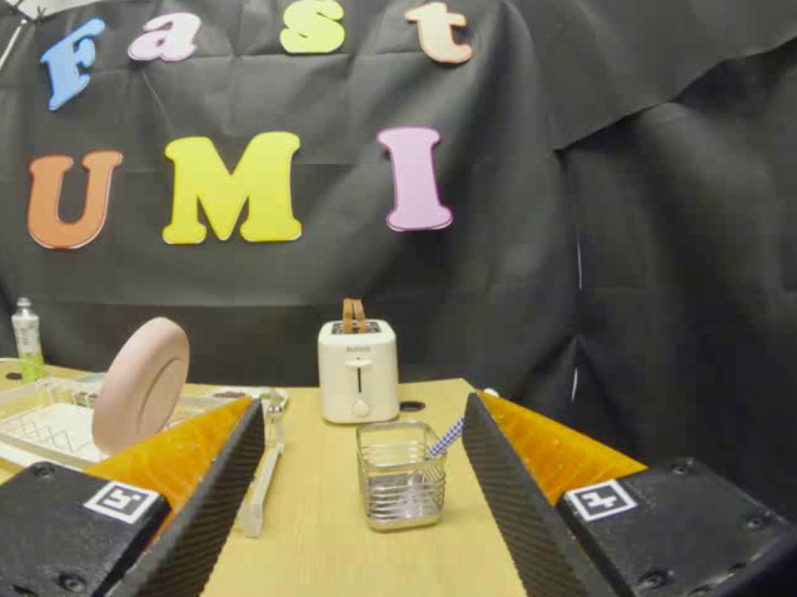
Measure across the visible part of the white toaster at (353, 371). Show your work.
Real span: about 11.5 cm
Opposite edges: (318, 373), (395, 369)
Span in pixels = sqrt((395 - 318)^2 + (373 - 369)^2) = 77 px
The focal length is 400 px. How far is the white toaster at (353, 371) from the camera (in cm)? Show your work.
Depth = focal length * real span / span in pixels = 400 * 11.5 / 77 = 59.7 cm
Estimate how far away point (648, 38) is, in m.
0.597
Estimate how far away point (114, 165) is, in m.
0.876
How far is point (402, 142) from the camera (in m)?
0.987
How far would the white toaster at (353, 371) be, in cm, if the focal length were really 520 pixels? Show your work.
Depth = focal length * real span / span in pixels = 520 * 11.5 / 77 = 77.7 cm
